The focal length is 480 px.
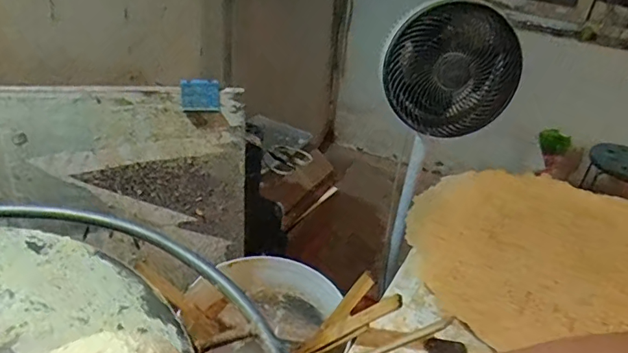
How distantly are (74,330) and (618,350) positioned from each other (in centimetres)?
51.1

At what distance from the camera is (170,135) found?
898 mm

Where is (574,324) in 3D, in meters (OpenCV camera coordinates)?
(0.439, 0.249, 0.816)

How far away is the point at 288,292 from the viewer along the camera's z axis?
932 millimetres

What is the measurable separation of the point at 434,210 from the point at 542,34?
1.292 metres

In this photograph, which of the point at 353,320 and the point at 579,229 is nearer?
the point at 353,320

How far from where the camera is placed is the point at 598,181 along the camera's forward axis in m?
1.865

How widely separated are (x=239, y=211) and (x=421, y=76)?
487 mm

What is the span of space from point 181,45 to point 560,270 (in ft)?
4.027

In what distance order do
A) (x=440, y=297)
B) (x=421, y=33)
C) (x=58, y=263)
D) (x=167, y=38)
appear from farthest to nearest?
(x=167, y=38)
(x=421, y=33)
(x=440, y=297)
(x=58, y=263)

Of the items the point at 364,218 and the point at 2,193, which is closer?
the point at 2,193

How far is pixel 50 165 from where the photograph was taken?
86.2 centimetres

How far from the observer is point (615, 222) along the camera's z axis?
1.055 metres

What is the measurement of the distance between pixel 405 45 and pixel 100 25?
28.44 inches

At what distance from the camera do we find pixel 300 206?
59.09 inches

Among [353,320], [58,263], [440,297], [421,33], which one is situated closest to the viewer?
[58,263]

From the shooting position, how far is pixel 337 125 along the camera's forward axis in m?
2.776

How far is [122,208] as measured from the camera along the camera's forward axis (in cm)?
92.8

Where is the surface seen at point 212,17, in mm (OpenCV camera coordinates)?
(-320, -500, 1526)

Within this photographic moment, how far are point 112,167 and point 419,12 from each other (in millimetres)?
681

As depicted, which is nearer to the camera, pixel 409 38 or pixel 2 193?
pixel 2 193

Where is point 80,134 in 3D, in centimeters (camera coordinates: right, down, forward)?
(-41.2, -7.4, 85.5)

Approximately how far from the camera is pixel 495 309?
2.731 ft
